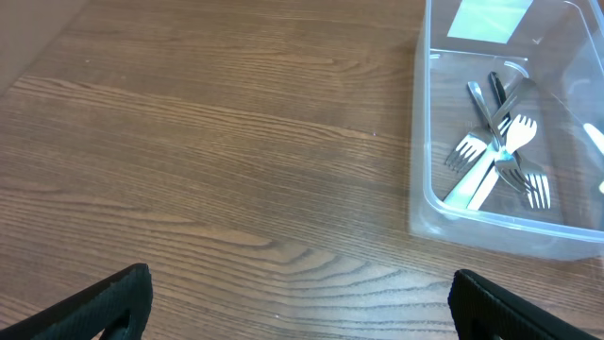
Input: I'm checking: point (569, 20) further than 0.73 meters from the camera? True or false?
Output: false
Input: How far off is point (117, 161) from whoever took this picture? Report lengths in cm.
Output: 38.4 centimeters
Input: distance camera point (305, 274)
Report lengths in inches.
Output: 12.1 inches
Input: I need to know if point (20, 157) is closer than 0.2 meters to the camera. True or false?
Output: false
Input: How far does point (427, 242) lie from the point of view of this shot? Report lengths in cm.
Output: 31.9 centimeters
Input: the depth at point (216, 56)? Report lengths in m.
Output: 0.470 meters
